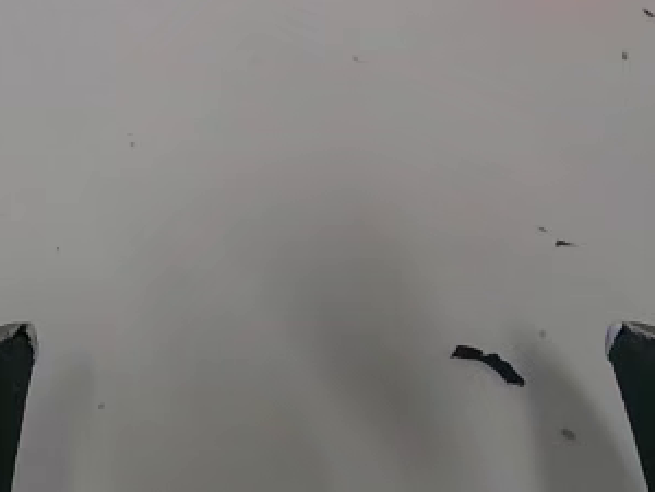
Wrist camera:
The spot at pixel <546, 7> sits 16.4 centimeters from the camera.
Of the spot at pixel <463, 399> and the spot at pixel <514, 14>, the camera is closer to the spot at pixel <463, 399>.
The spot at pixel <70, 447> lies at roughly 12.4 centimeters from the camera.
The distance from the camera to the spot at pixel <138, 333> is 13.3 centimeters.
